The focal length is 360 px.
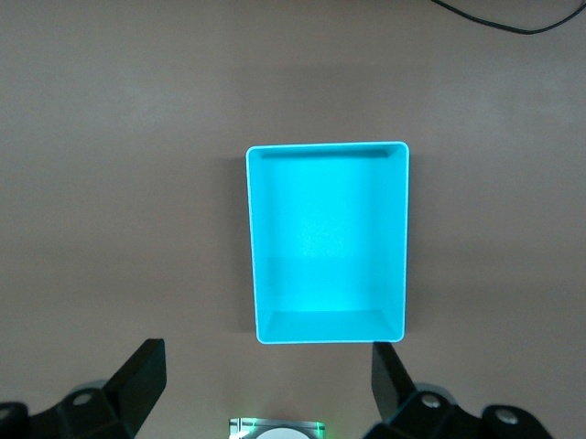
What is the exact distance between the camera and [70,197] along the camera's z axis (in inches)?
25.27

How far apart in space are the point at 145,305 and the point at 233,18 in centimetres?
53.7

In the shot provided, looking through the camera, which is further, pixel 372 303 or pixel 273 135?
pixel 372 303

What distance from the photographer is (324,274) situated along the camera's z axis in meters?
0.65

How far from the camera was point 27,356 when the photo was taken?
0.70 metres

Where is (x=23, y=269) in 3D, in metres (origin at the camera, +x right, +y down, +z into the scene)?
(-0.518, 0.092, 0.668)

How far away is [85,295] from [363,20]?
2.313 feet

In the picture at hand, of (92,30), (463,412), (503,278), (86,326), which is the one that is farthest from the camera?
(86,326)

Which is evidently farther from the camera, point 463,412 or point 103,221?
point 103,221

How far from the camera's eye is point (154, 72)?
0.60 meters

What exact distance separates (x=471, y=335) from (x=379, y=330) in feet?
0.68

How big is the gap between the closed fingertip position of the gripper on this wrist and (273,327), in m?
0.47

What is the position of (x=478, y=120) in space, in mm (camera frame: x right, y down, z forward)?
(312, -172, 598)

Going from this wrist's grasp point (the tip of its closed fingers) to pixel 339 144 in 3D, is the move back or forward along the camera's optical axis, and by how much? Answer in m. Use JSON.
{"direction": "forward", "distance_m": 0.340}

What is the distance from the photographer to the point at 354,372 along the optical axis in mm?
686

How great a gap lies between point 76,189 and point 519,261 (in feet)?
2.67

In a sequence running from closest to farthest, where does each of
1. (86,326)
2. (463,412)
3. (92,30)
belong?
(463,412), (92,30), (86,326)

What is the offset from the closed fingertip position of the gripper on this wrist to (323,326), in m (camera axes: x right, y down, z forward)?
(0.060, 0.124, 0.449)

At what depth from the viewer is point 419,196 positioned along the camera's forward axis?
24.53 inches

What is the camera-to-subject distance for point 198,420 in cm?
71.5

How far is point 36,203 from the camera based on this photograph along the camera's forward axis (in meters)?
0.65

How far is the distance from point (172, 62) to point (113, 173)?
22.0 cm

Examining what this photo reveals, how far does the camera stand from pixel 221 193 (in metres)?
0.63

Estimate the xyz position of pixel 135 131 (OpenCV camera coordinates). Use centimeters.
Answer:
(-28.0, -15.8, 61.8)

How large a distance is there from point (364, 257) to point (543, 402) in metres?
0.46

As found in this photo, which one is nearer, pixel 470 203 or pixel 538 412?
pixel 470 203

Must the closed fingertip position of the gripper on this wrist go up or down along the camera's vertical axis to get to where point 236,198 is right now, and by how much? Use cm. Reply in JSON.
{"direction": "up", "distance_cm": 9.9}
